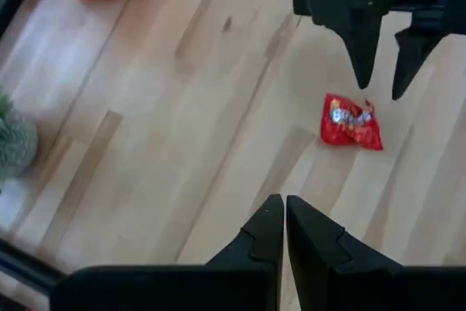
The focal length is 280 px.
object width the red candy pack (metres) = 0.064
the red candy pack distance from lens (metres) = 0.321
